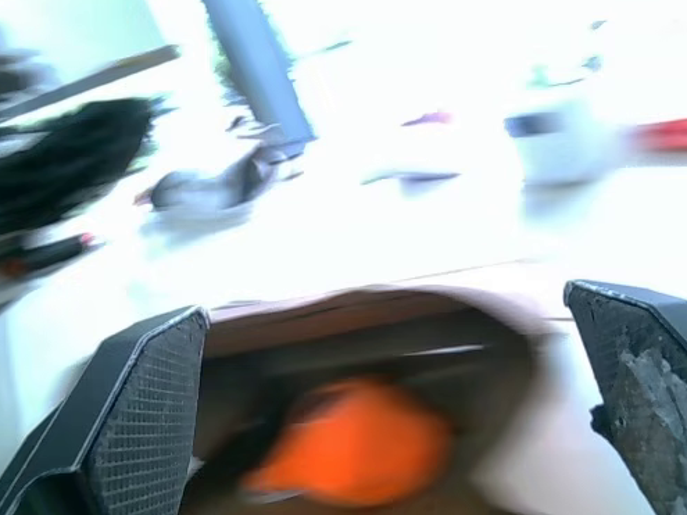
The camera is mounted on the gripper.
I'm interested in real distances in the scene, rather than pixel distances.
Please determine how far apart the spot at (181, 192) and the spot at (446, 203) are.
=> 39.9 centimetres
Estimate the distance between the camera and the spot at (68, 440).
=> 6.1 centimetres
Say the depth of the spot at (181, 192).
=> 73.3 centimetres
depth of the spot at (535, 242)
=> 37.6 centimetres
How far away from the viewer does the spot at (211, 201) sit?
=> 69.5 centimetres
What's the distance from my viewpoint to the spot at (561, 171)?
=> 43.4 centimetres
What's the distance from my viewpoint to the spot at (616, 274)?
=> 31.5 centimetres
